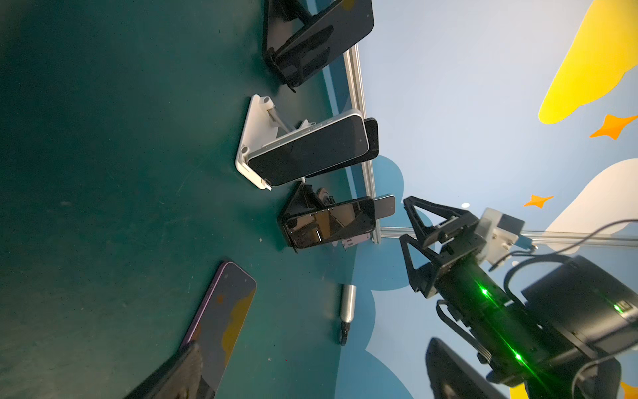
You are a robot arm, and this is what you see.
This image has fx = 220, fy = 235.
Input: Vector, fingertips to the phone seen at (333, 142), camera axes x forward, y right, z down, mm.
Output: (170, 24, -137)
